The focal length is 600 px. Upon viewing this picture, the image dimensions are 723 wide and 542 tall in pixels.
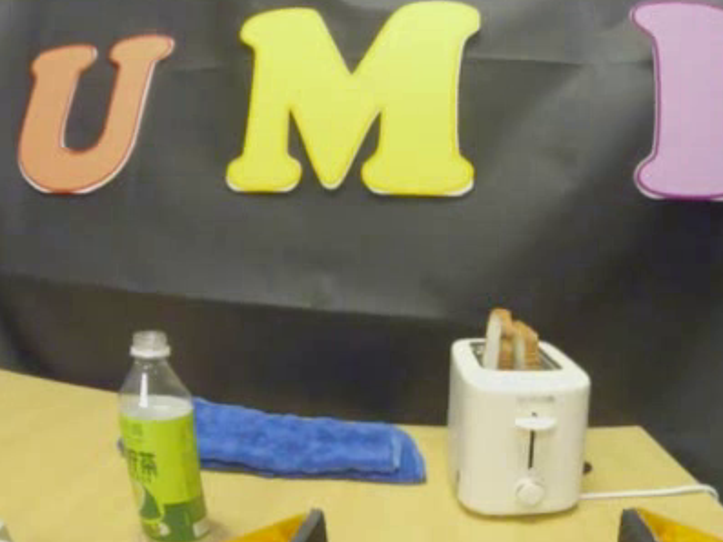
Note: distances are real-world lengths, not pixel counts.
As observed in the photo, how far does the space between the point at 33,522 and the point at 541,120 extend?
0.790 metres

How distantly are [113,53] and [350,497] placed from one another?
936 mm

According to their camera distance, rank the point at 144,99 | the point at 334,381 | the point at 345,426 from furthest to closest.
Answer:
the point at 144,99 > the point at 334,381 > the point at 345,426

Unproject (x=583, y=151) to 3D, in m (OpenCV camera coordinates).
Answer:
(0.274, -0.172, 0.683)

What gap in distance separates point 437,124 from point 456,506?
1.771ft

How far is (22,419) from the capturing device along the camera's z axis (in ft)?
2.409

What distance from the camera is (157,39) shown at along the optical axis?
93.6 cm

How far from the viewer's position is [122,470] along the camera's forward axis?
60.7 cm

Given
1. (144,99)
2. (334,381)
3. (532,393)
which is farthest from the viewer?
(144,99)

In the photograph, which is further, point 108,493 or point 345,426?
point 345,426

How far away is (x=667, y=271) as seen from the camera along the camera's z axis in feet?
2.180

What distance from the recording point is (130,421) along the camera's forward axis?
16.98 inches

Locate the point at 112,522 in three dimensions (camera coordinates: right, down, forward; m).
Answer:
(-0.251, 0.266, 0.477)

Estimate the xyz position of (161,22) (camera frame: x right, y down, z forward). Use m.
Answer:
(-0.387, -0.498, 0.938)

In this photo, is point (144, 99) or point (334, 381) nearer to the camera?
point (334, 381)

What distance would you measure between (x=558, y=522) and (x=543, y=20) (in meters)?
0.714

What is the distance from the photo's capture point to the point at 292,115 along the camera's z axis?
83.5cm

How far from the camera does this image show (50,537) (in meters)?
0.434

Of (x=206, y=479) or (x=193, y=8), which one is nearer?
(x=206, y=479)

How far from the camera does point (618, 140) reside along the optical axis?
66.4cm

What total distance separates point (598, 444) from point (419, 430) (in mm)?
246

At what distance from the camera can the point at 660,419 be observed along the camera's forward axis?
69.9 centimetres

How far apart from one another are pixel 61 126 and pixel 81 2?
0.312 metres
